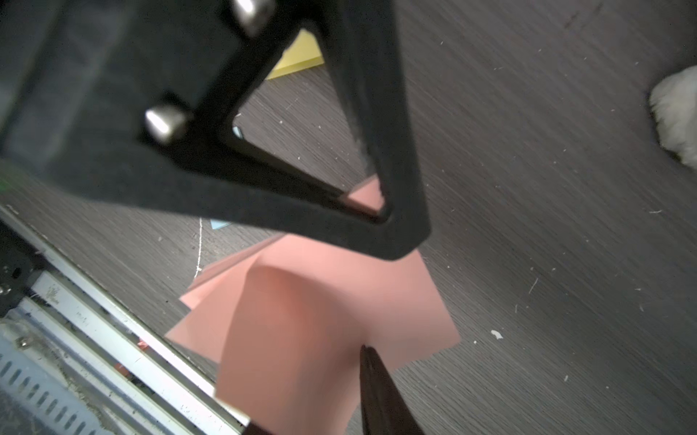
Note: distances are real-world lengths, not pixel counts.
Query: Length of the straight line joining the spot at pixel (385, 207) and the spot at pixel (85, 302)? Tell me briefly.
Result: roughly 12.5 in
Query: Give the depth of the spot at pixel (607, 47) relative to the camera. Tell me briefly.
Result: Somewhere near 9.0 in.
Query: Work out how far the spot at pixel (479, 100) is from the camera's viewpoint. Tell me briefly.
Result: Its depth is about 9.0 in.
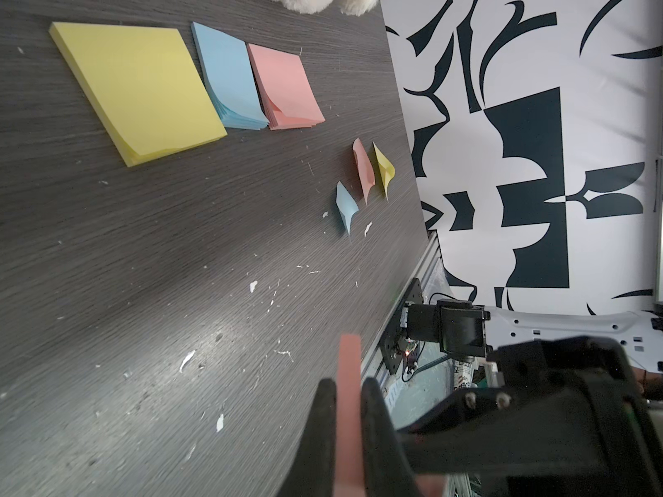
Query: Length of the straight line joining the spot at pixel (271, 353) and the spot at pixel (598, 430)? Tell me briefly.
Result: roughly 9.5 in
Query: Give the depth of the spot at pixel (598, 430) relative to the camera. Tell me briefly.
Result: Somewhere near 3.4 in.
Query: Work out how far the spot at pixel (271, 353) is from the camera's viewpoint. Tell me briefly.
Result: Its depth is about 10.9 in.
